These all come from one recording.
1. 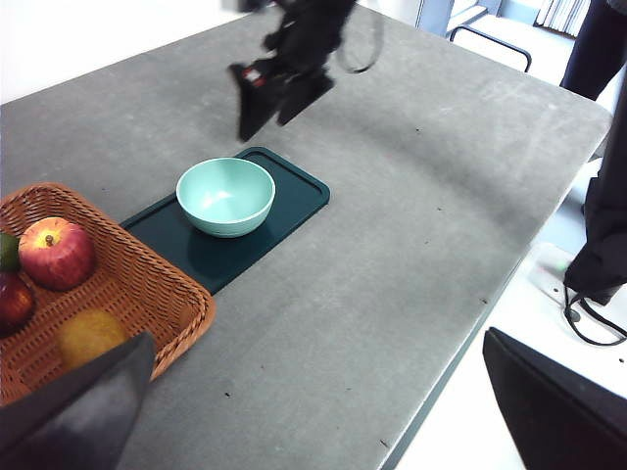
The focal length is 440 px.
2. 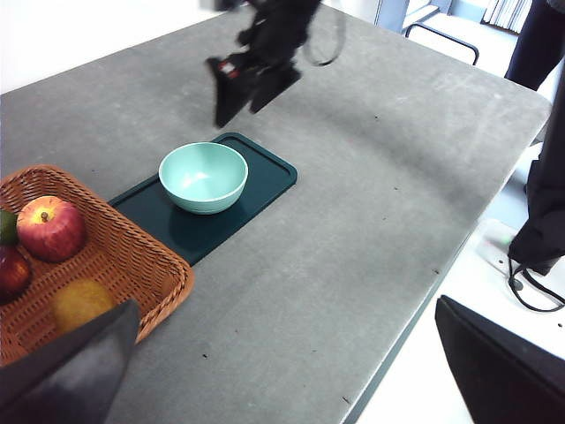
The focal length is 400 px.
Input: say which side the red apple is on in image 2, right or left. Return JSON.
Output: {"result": "left"}
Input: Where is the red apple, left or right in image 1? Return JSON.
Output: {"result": "left"}
